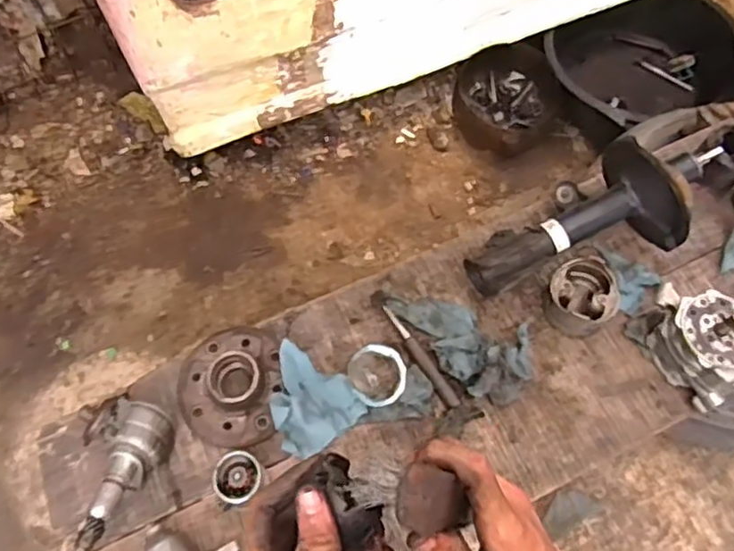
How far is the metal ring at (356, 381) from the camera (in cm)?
86.3
